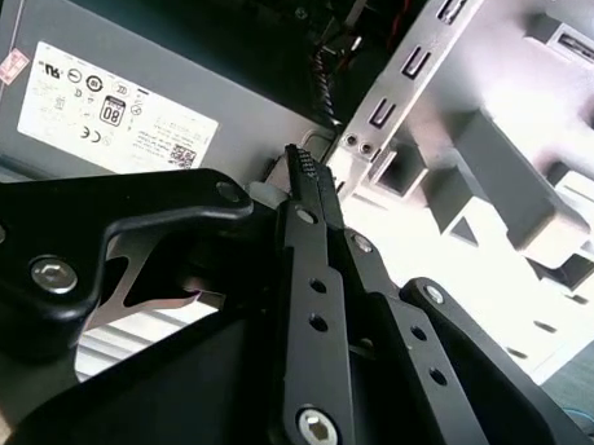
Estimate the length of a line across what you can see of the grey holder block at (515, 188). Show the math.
Real size ≈ 2.9 cm
Edge pixels: (495, 208), (536, 170)
Size in pixels = sqrt((536 - 495)^2 + (208 - 170)^2) = 56 px
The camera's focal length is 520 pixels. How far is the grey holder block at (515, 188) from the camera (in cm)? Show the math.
Distance from the camera = focal length * real size / size in pixels = 520 * 2.9 / 56 = 26.9 cm
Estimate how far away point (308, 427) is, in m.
0.07
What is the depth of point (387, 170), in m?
0.37
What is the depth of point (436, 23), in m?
0.18
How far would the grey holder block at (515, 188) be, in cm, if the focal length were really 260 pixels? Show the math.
Distance from the camera = focal length * real size / size in pixels = 260 * 2.9 / 56 = 13.5 cm
